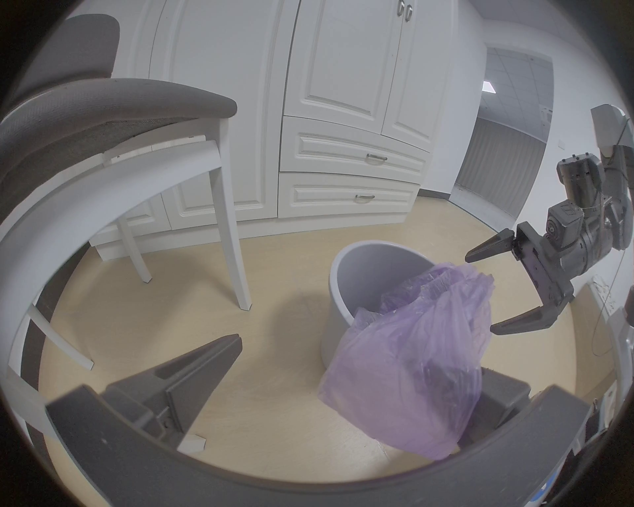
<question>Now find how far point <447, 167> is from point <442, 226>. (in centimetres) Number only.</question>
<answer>115.3</answer>
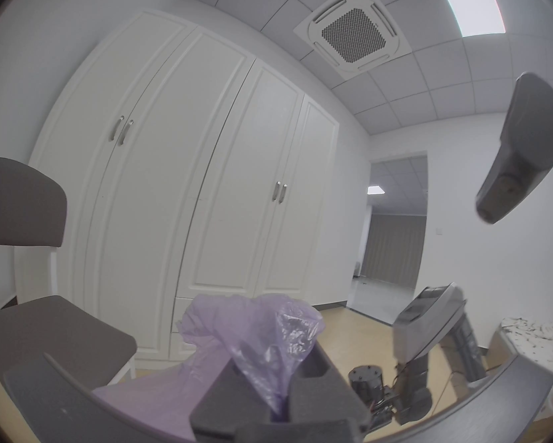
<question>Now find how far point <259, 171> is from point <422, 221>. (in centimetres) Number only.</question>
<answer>583.7</answer>
